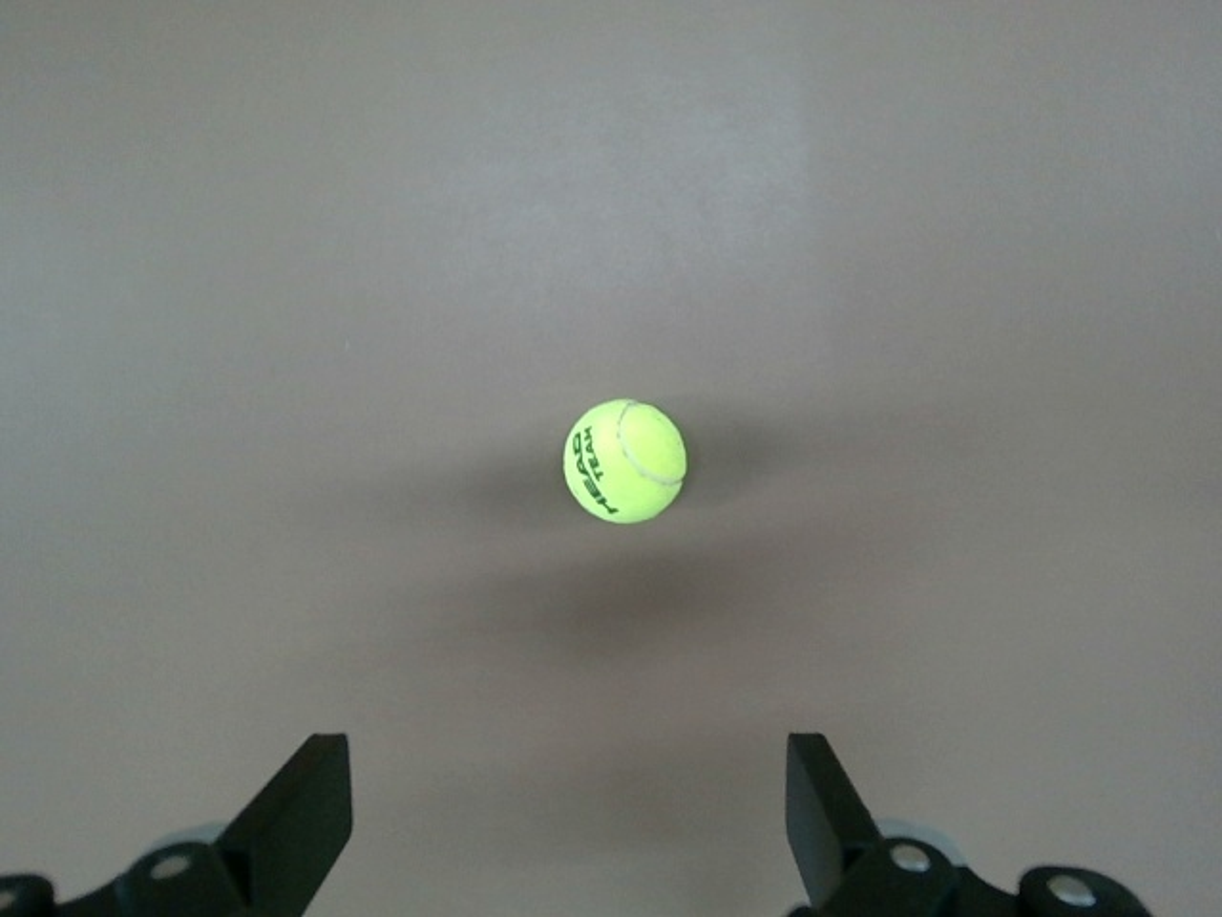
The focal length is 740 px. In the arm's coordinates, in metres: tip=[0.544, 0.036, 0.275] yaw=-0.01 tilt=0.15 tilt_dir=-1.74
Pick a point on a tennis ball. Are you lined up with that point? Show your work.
Tennis ball: at (625, 457)
Going straight down, the gripper lands at: (606, 488)
Offset right in the picture ≈ 0.010 m
Offset up in the picture ≈ 0.016 m
Picture right, in the arm's axes = (cos(yaw), sin(yaw)) = (cos(-0.01), sin(-0.01)) = (1.000, -0.010)
Picture up, in the arm's axes = (-sin(yaw), cos(yaw)) = (0.010, 1.000)
Move = offset right × picture right + offset up × picture up = 0.010 × (1.000, -0.010) + 0.016 × (0.010, 1.000) = (0.010, 0.016) m
Target = tip + move = (0.544, 0.036) + (0.010, 0.016) = (0.554, 0.052) m
Distance to move = √(0.010² + 0.016²) = 0.019 m
Lined up (within 0.02 m)? 0.019 < 0.02, so yes
